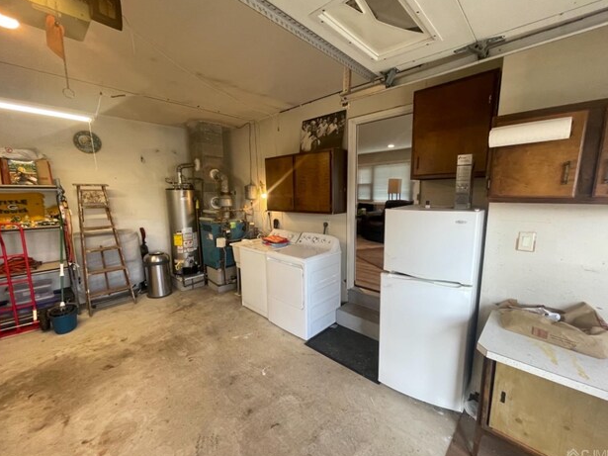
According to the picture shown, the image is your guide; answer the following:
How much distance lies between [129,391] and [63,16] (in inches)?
104

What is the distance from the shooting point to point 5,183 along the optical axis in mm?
2886

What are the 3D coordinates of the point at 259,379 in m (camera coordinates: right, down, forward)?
(-0.39, 1.34, 2.14)

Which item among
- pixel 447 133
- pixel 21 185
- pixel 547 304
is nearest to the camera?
pixel 547 304

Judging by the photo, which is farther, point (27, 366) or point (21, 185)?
point (21, 185)

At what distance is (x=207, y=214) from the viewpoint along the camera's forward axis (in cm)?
427

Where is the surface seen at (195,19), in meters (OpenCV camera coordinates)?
(-0.77, -1.48, 1.76)

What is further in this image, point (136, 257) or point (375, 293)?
point (136, 257)

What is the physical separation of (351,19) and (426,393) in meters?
2.45

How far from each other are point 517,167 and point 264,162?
327 centimetres

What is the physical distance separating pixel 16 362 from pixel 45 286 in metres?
1.26

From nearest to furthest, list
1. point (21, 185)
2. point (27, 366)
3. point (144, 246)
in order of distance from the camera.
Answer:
point (27, 366) < point (21, 185) < point (144, 246)

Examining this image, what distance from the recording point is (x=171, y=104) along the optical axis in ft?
11.1

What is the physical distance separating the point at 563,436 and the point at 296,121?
3.78m

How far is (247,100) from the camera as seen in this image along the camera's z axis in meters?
3.25

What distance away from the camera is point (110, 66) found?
2393 millimetres

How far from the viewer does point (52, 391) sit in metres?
2.04

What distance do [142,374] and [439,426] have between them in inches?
97.7

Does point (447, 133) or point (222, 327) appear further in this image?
point (222, 327)

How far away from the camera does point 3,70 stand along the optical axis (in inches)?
98.8

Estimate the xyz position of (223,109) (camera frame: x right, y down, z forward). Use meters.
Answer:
(-1.16, -1.72, 3.58)

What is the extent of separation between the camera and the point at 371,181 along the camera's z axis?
31.0ft

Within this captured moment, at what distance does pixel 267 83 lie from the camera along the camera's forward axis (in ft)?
9.08
